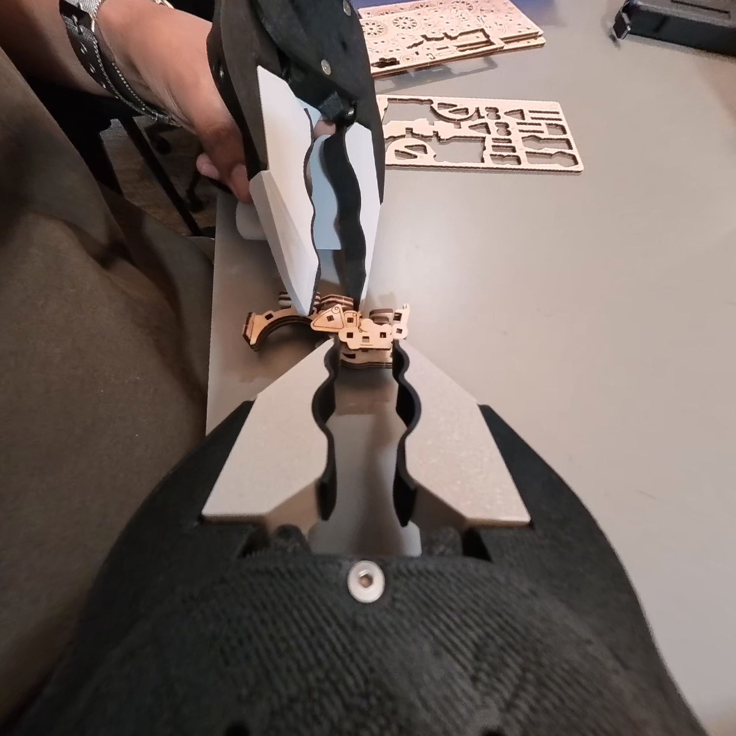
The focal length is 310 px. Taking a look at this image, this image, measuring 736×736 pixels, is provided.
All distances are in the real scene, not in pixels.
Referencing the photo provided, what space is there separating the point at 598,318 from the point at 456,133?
18.9 cm

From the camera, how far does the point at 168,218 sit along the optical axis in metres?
1.146

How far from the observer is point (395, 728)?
0.037 meters

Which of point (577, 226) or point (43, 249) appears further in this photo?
point (577, 226)

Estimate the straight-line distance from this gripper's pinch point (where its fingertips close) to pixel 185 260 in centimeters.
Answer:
14.8

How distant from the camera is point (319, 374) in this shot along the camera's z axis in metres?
0.105

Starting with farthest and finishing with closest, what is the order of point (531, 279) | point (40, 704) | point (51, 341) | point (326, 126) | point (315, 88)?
1. point (531, 279)
2. point (326, 126)
3. point (315, 88)
4. point (51, 341)
5. point (40, 704)

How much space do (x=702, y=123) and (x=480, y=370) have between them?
0.336 meters

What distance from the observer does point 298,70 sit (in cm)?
14.2

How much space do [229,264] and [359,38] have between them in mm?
142

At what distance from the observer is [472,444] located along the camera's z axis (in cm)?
8.0

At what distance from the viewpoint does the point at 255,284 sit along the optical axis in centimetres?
19.8

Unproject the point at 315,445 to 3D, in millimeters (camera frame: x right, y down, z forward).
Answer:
(-13, 20, 79)

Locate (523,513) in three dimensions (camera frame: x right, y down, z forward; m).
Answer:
(0.032, 0.030, 0.064)

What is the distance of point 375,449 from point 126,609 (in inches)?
4.70

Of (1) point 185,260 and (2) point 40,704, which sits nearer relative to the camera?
(2) point 40,704

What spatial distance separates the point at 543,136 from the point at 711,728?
0.364m

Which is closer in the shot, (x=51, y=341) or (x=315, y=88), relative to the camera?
(x=51, y=341)

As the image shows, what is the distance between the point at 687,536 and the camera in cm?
14.9

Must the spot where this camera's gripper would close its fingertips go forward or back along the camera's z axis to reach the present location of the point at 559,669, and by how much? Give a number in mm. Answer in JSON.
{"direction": "back", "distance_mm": 111}

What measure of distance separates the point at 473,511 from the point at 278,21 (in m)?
0.194

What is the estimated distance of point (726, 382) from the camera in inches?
7.13

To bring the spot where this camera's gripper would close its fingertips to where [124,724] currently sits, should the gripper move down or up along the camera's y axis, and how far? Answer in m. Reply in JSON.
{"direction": "down", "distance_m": 0.057}

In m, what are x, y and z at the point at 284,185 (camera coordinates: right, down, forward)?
(-0.037, -0.080, 0.135)

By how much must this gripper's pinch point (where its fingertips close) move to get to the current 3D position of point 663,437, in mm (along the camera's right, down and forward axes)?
(160, 52, 15)

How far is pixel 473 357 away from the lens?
18.3cm

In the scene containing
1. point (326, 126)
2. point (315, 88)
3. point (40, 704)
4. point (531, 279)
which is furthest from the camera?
point (531, 279)
